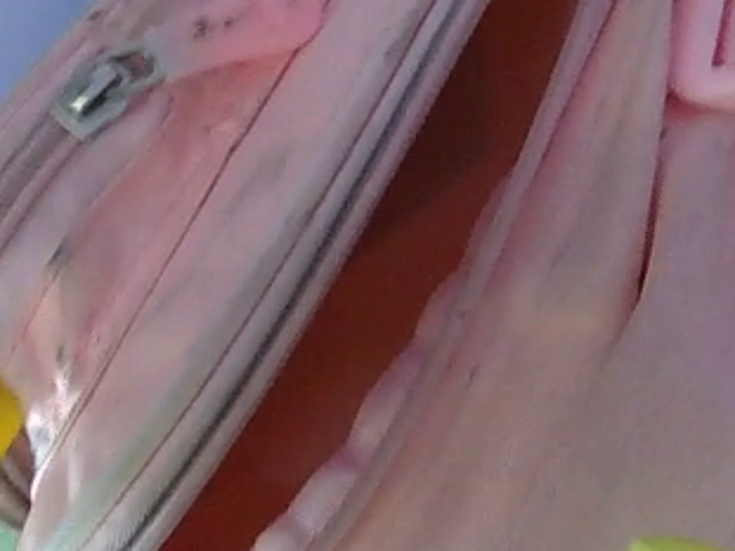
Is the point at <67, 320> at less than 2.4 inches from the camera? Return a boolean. False
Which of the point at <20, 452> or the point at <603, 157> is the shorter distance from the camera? point at <603, 157>
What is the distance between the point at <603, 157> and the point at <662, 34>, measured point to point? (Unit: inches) 0.8
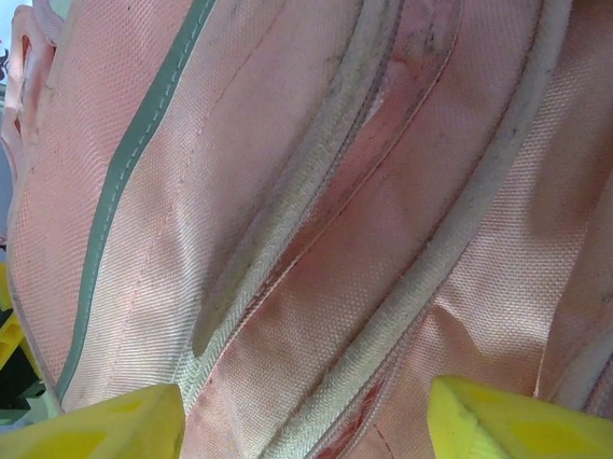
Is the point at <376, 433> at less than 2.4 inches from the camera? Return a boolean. False
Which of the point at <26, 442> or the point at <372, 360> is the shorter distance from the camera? point at <26, 442>
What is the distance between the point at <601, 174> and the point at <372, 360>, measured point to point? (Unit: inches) 2.5
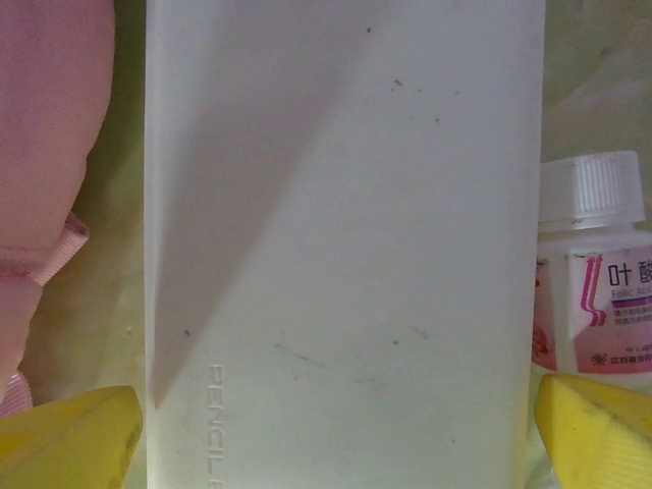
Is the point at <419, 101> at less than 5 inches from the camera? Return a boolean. True
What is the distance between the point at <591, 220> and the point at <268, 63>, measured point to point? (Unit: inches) 3.0
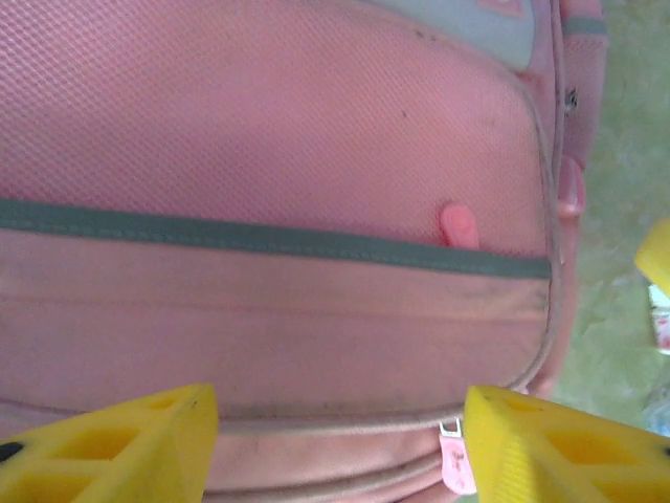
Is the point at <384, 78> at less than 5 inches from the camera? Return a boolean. False
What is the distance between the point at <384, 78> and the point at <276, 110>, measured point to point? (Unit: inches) 1.7
